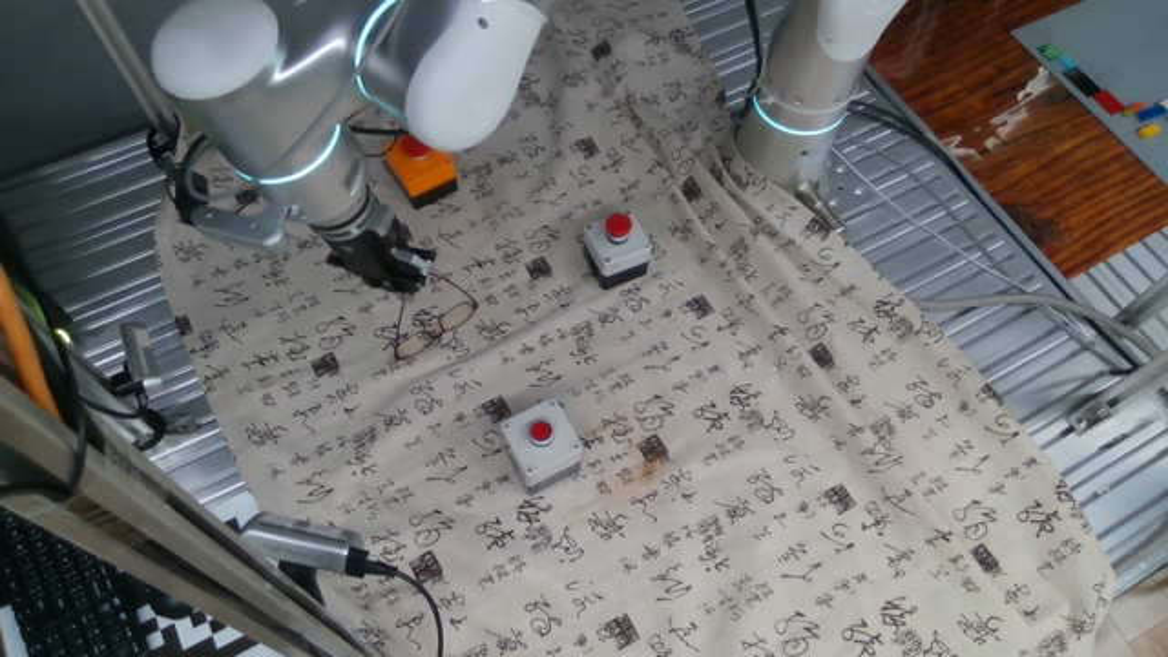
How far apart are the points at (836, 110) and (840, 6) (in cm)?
18.8
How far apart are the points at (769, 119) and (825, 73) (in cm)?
11.2
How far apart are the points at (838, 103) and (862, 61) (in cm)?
6.3
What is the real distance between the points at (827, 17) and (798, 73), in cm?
10.2
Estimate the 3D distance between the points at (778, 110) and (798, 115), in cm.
2.7
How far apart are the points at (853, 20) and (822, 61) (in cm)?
6.9
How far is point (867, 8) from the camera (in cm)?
89.7
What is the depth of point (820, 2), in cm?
89.6
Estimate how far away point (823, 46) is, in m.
0.951
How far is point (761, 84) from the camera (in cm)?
106.9
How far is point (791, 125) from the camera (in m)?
1.070
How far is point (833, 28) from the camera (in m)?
0.917
